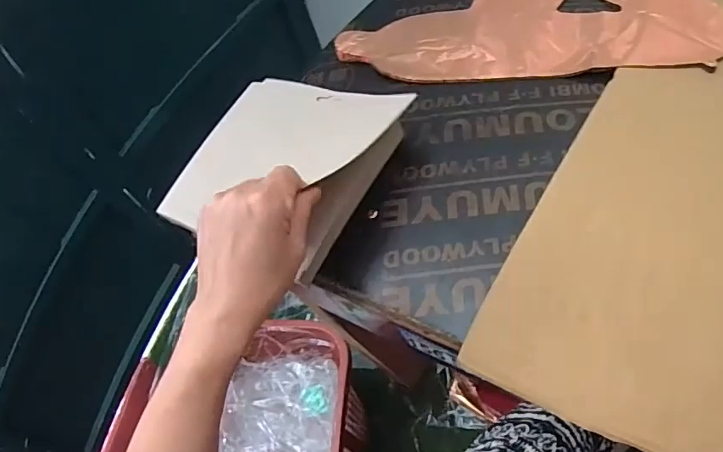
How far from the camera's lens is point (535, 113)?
459 mm

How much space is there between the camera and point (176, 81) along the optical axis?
1.31 metres

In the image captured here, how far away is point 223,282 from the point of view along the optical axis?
32.6cm

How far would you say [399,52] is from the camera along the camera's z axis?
0.54 metres

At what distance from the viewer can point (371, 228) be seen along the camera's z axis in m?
0.45

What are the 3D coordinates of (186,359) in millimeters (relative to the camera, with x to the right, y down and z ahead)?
(-123, 82, 331)

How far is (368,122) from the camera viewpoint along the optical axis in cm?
43.1

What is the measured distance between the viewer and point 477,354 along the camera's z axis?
359 mm

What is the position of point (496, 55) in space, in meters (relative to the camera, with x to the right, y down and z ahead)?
(0.127, -0.176, 0.500)

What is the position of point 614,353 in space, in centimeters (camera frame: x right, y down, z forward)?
(17.5, 8.9, 32.4)

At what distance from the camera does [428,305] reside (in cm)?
39.4

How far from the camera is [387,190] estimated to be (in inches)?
18.10
